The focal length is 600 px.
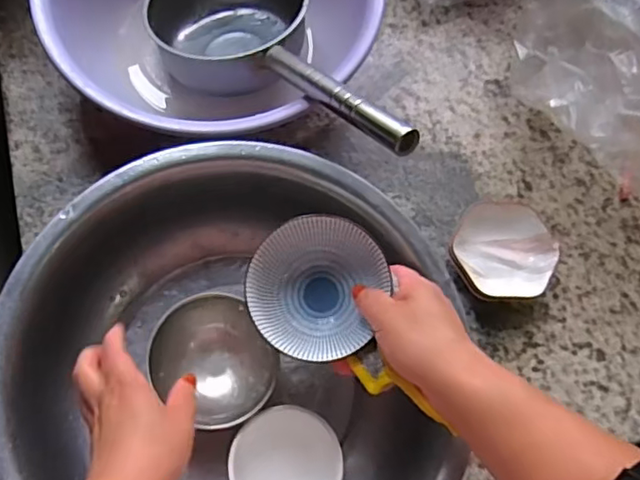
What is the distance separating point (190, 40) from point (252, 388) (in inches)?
15.61

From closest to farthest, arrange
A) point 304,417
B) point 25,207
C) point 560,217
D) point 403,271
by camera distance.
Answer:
point 403,271, point 304,417, point 25,207, point 560,217

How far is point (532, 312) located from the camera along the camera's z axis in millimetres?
629

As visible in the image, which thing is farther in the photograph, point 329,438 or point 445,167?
point 445,167

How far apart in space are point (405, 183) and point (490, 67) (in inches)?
7.28

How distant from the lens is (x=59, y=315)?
1.697 feet

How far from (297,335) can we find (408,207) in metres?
0.24

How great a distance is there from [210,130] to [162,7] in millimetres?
178

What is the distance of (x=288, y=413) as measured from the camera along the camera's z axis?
528mm

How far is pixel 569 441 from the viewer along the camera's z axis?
13.92 inches

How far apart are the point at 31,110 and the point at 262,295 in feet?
1.21

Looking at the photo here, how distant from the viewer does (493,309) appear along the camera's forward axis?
2.047ft

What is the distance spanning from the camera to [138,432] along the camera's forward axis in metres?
0.40

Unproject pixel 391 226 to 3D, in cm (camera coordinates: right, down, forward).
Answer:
(6.1, -1.2, 52.6)

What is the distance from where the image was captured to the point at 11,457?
0.44 meters

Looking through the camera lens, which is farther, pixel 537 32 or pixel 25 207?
pixel 537 32

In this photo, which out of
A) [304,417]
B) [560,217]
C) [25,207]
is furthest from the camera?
[560,217]

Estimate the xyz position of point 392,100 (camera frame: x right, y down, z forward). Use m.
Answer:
(0.082, -0.159, 0.687)

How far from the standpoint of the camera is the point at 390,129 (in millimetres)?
471

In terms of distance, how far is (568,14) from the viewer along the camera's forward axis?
25.62 inches

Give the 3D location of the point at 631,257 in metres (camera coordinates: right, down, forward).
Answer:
(0.325, 0.018, 0.656)

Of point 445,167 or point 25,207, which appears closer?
point 25,207

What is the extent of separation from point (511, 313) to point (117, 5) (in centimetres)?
54.1
